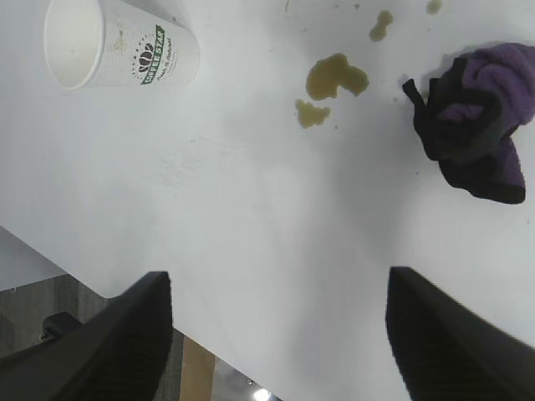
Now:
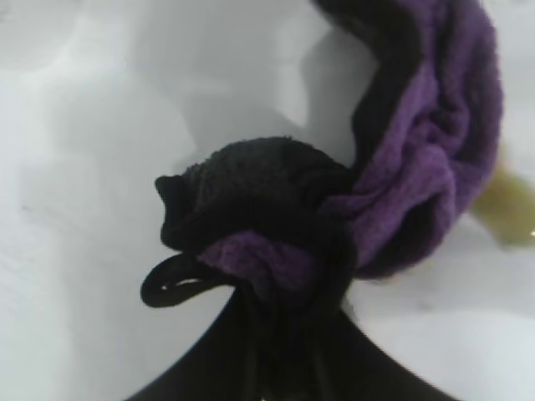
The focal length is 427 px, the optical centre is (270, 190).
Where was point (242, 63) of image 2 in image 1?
[262, 53]
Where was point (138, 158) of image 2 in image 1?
[231, 103]
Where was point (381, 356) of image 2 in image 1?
on the gripper
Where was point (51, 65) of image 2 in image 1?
[196, 76]
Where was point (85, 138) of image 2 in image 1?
[211, 101]
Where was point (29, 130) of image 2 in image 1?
[191, 105]
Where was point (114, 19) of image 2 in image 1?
[215, 51]
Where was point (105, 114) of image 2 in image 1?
[217, 89]
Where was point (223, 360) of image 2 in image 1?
on the gripper
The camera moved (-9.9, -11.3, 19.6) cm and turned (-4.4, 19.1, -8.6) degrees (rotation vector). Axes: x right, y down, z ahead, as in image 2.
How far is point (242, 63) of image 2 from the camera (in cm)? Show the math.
Match in image 1: (262, 53)
Lens distortion: small
Corrected for the turn = (262, 53) rotated by (4.4, -19.1, 8.6) degrees = (137, -4)
Disparity in x = 137 − 242 = -105 px
Pixels from centre = 137 − 270 = -133 px
Depth = (focal length × move right − pixels from centre × move ahead) ÷ disparity = (427 × (-9.9) − (-133) × 19.6) ÷ (-105) = (-4227.3 − (-2606.8)) ÷ (-105) = -1620.5 ÷ (-105) = 15.4 cm
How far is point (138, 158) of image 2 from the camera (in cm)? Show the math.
Match in image 1: (231, 103)
Lens distortion: small
Corrected for the turn = (231, 103) rotated by (4.4, -19.1, 8.6) degrees = (93, 42)
Disparity in y = 42 − 158 = -116 px
Pixels from centre = 42 − 190 = -148 px
Depth = (focal length × move down − pixels from centre × move ahead) ÷ disparity = (427 × (-11.3) − (-148) × 19.6) ÷ (-116) = (-4825.1 − (-2900.8)) ÷ (-116) = -1924.3 ÷ (-116) = 16.6 cm
